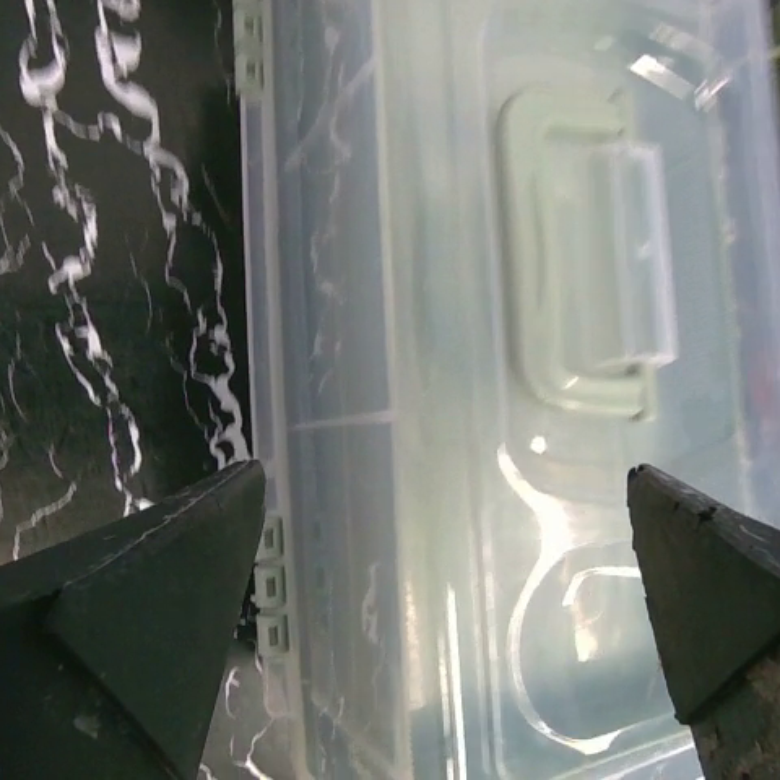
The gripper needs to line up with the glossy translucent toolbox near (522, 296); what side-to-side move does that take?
26 millimetres right.
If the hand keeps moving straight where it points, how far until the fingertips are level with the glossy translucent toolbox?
86 millimetres.
